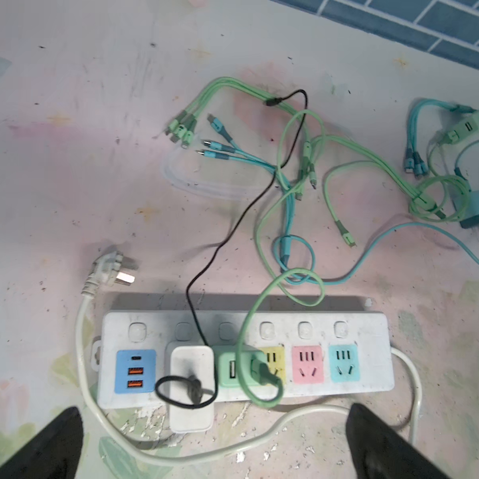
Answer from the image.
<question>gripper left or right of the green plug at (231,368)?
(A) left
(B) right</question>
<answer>A</answer>
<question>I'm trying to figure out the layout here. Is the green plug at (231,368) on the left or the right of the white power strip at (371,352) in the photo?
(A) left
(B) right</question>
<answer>A</answer>
